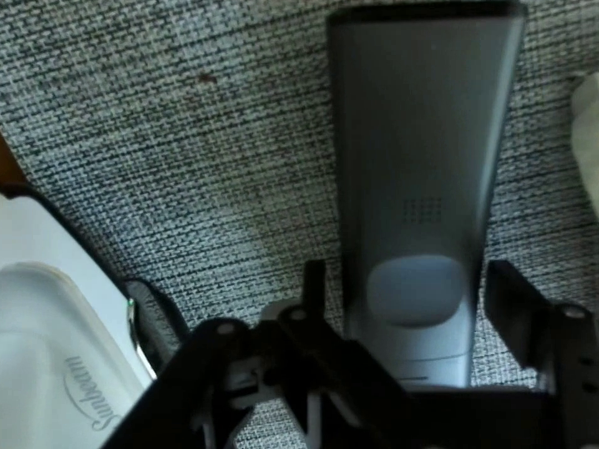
**Find the depth of the long dark grey handset at (x=424, y=125). Round it.**
0.12 metres

**Let me know whether the surface at (x=163, y=375) is farther from the camera than 0.05 metres. True or false?**
true

**Depth of the surface at (x=411, y=151) from the viewer? Round it.**
0.12 metres

**Estimate how far from the lens the grey woven mat at (x=222, y=155) is. Round it.**
0.16 metres

**camera to the surface at (x=15, y=202) distance pls
Round it.**
0.15 metres

